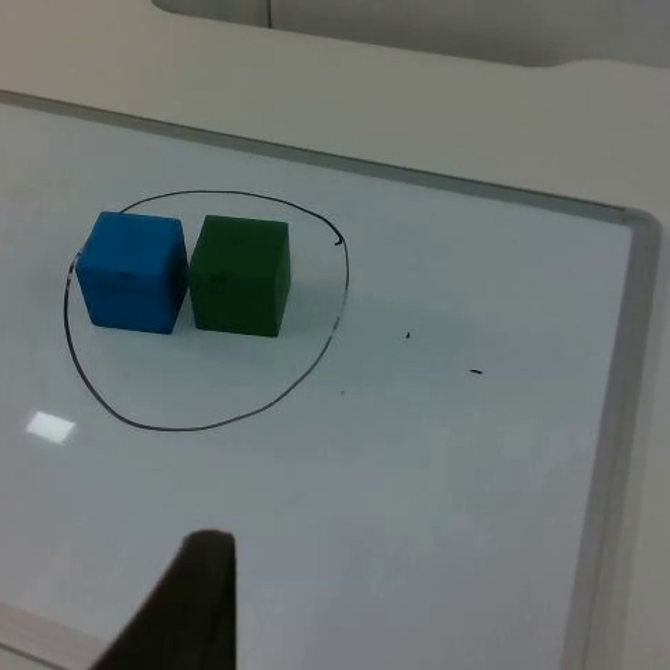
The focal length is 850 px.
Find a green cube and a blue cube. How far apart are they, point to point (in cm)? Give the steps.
Green cube: pixel (240, 278), depth ≈ 47.0 cm
Blue cube: pixel (131, 264), depth ≈ 47.8 cm
Difference in the image plane ≈ 6.2 cm
Depth difference = 47.8 - 47.0 = 0.8 cm
Straight-line distance = √(difference in the image plane² + depth difference²) = √(6.2² + 0.8²) = 6.3 cm
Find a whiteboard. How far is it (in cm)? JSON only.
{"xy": [411, 503], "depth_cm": 42.8}
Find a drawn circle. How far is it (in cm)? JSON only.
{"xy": [311, 215], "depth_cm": 58.1}
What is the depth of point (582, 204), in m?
0.579
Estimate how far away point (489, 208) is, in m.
0.579
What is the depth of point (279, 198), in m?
0.594
